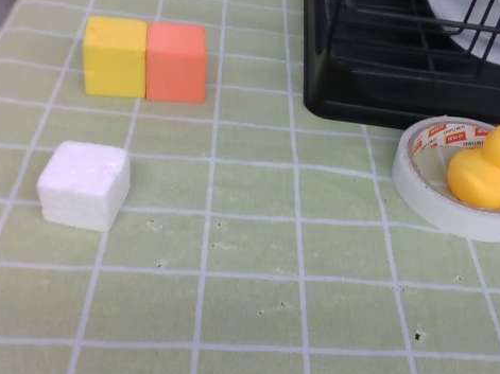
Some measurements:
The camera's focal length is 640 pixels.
Is the x-value of the white cube at pixel (84,181) larger than that of the yellow duck in the image? Answer: no
If this photo were rotated 180 degrees, would the white cube at pixel (84,181) end up right of centre? Answer: yes
